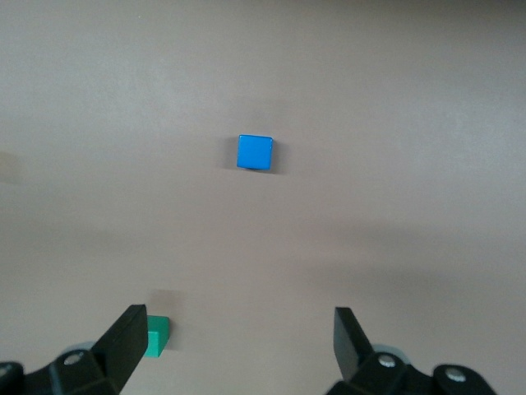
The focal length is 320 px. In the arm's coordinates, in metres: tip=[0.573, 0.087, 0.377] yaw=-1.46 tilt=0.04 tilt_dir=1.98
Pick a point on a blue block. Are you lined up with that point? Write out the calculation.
Blue block: pixel (255, 148)
Spot straight below the gripper: (265, 205)
Gap right in the picture ≈ -0.014 m
Gap up in the picture ≈ 0.094 m
Picture right, in the arm's axes = (cos(yaw), sin(yaw)) = (cos(-1.46), sin(-1.46)) = (0.111, -0.994)
Picture up, in the arm's axes = (-sin(yaw), cos(yaw)) = (0.994, 0.111)
Move = gap right * picture right + gap up * picture up = -0.014 * (0.111, -0.994) + 0.094 * (0.994, 0.111) = (0.092, 0.024) m
Target = tip + move = (0.573, 0.087) + (0.092, 0.024) = (0.665, 0.111) m
Length of the move = sqrt(0.092^2 + 0.024^2) = 0.095 m
Lined up (within 0.02 m)? 0.095 >= 0.02, so no
